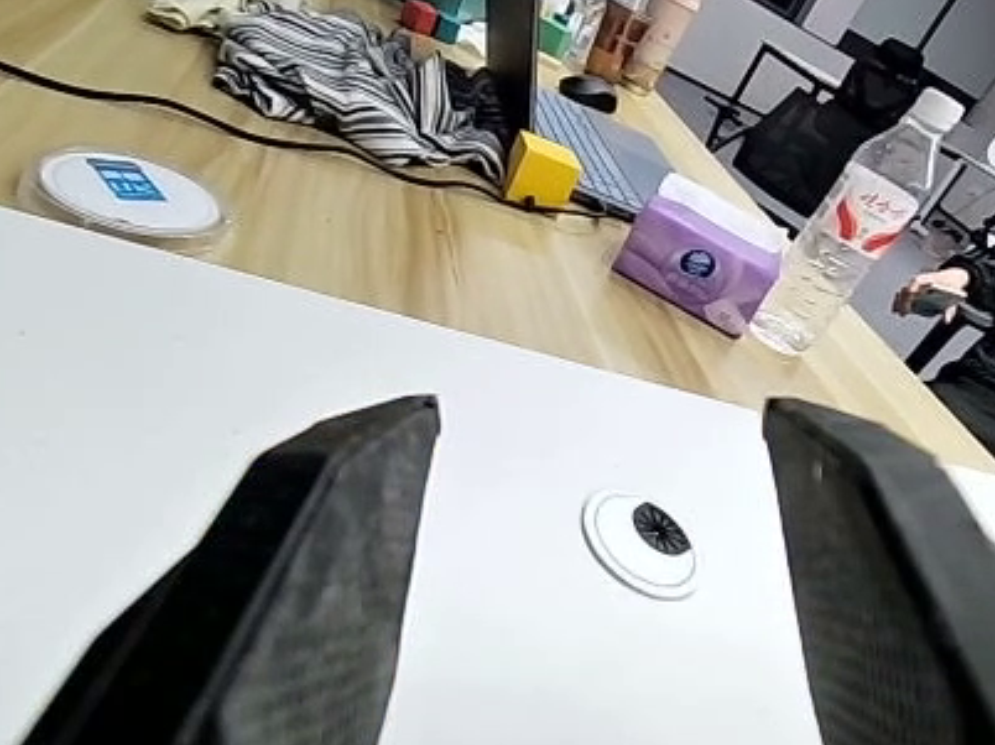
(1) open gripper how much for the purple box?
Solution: 0.120 m.
